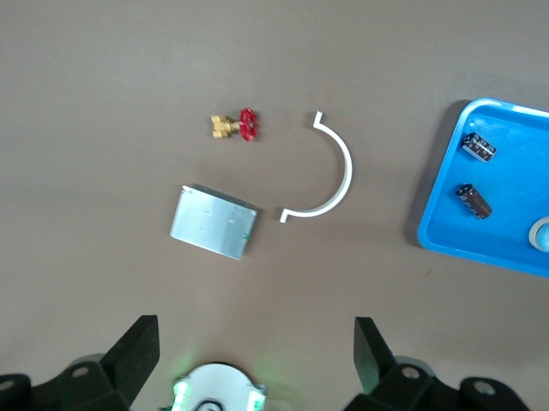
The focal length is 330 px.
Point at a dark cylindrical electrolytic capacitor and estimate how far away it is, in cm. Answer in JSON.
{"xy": [467, 193], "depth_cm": 55.5}
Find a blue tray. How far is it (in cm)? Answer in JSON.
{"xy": [511, 181], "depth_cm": 57.5}
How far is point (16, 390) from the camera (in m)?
0.095
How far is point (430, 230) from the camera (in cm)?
60.3
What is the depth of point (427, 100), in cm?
54.3
